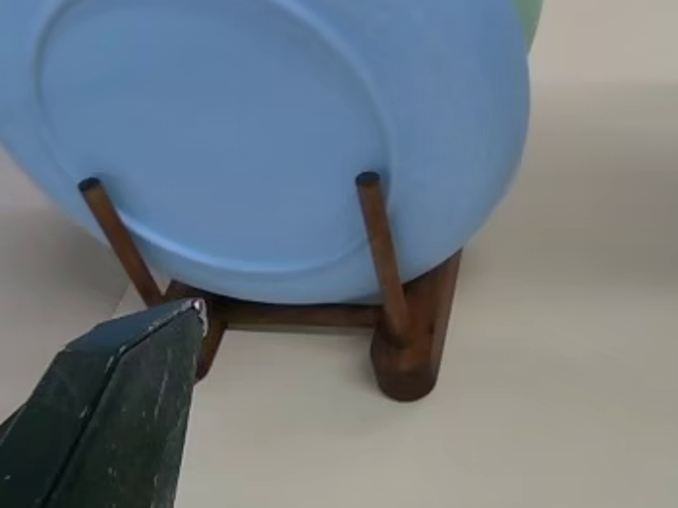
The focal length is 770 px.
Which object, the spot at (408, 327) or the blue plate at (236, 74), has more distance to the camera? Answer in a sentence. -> Comparing the spot at (408, 327) with the blue plate at (236, 74), the object at greater depth is the spot at (408, 327).
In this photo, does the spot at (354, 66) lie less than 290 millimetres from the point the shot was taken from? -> Yep
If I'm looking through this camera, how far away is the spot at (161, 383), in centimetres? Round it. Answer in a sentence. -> The spot at (161, 383) sits 9 centimetres from the camera.
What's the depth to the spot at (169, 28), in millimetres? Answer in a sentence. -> The spot at (169, 28) appears at a camera distance of 206 millimetres.
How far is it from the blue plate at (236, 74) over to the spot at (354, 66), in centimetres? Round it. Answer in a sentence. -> Taking depth into account, the blue plate at (236, 74) and the spot at (354, 66) are 3 centimetres apart.
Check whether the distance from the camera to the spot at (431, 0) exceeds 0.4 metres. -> Nope
